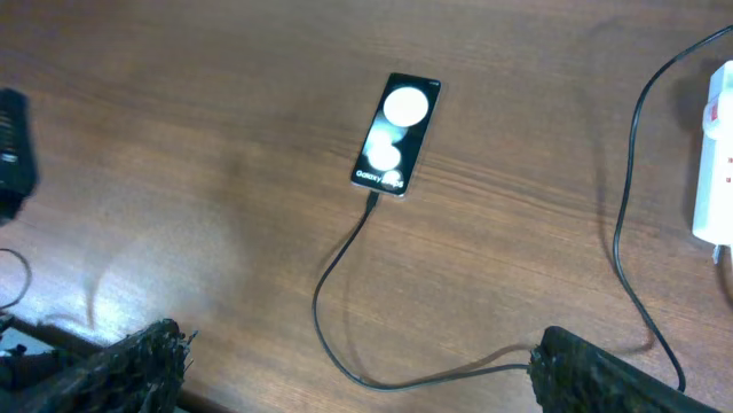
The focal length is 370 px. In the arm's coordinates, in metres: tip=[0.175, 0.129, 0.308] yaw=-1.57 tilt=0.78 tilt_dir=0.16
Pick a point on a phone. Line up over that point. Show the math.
Phone: pixel (395, 135)
Going straight down, the gripper lands at: (412, 338)
Offset right in the image ~ -0.011 m
Offset up in the image ~ 0.242 m
Image right, in the arm's axes = (cos(yaw), sin(yaw)) = (cos(-1.57), sin(-1.57)) = (0.001, -1.000)
Image up, in the arm's axes = (-sin(yaw), cos(yaw)) = (1.000, 0.001)
Move = offset right * image right + offset up * image up = -0.011 * (0.001, -1.000) + 0.242 * (1.000, 0.001) = (0.242, 0.011) m
New position = tip + move = (0.175, 0.129) + (0.242, 0.011) = (0.417, 0.140) m
Distance to move = sqrt(0.242**2 + 0.011**2) = 0.242 m
Lined up before moving (within 0.02 m)? 0.242 >= 0.02, so no
